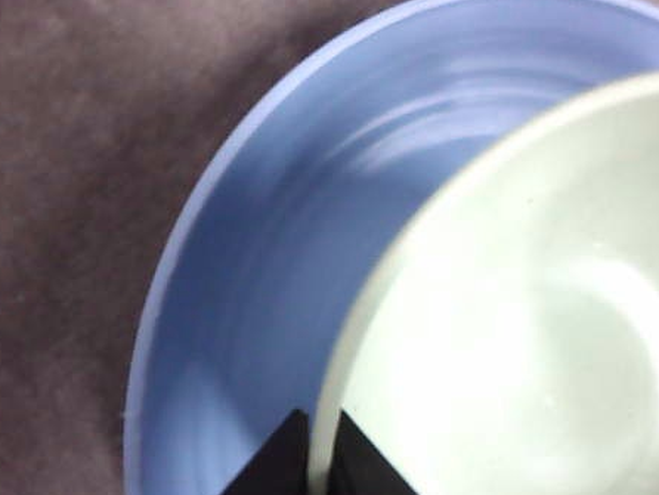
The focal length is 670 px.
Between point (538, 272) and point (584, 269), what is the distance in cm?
1.1

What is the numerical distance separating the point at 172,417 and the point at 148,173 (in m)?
0.055

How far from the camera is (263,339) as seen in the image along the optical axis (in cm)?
15.1

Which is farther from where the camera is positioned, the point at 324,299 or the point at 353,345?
the point at 324,299

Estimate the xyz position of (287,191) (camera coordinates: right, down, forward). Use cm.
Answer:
(-0.9, -1.3, 15.0)

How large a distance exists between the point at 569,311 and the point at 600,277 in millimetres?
11

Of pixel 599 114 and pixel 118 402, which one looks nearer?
pixel 599 114

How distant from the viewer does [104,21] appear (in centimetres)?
15.4

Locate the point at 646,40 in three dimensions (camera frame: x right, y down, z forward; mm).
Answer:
(77, -50, 166)

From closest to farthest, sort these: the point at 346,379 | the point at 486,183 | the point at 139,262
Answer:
the point at 346,379 → the point at 486,183 → the point at 139,262

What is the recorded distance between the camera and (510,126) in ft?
0.562

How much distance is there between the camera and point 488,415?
0.159 m

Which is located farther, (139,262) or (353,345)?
(139,262)

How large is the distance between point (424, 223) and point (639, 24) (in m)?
0.098

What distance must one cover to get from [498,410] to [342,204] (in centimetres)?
6.2

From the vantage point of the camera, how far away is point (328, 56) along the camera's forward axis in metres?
0.140

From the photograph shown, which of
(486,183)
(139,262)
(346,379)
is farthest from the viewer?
(139,262)

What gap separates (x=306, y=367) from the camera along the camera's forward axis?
0.508ft

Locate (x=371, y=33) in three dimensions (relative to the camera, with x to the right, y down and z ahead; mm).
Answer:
(9, -45, 143)

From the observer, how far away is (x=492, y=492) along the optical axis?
0.513ft

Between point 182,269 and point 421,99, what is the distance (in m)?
0.070

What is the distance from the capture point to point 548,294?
0.160 meters

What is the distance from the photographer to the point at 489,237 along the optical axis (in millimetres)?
145
